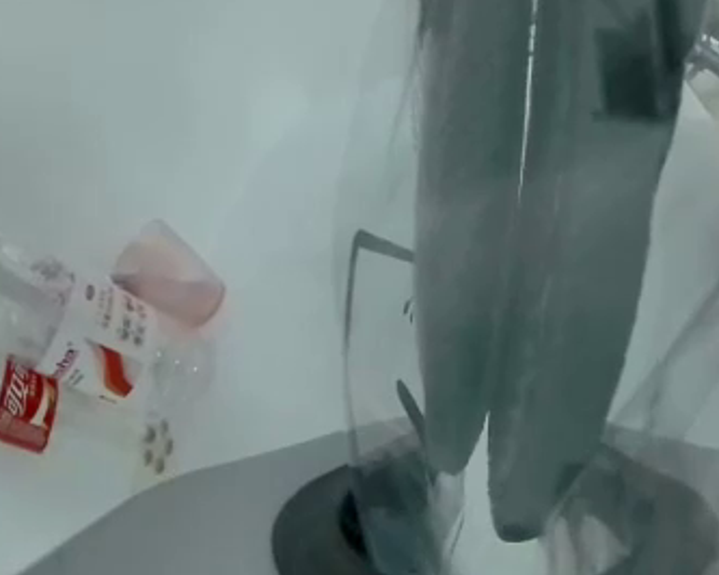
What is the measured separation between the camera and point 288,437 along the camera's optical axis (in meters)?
0.266

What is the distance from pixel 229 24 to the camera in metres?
0.397

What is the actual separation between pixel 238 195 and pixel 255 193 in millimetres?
30

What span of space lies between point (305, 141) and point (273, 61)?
157 mm

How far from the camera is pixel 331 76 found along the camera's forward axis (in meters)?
0.619

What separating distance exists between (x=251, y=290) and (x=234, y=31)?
14.45 inches

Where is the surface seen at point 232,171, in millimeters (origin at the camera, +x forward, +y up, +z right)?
(448, 150, -179)

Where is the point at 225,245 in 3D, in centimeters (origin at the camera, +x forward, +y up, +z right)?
(42.3, 4.9, -16.8)

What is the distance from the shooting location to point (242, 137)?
455 millimetres

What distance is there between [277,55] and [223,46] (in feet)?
0.380

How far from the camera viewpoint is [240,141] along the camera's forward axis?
0.453 meters

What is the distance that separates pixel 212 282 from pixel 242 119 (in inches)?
9.26

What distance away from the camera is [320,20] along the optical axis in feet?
1.844

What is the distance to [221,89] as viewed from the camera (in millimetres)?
411

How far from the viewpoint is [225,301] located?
1.237 feet

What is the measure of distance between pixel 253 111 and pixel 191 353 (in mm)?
341

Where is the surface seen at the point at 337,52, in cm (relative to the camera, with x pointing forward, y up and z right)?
(62.5, 49.2, -7.9)

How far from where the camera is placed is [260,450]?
272 mm
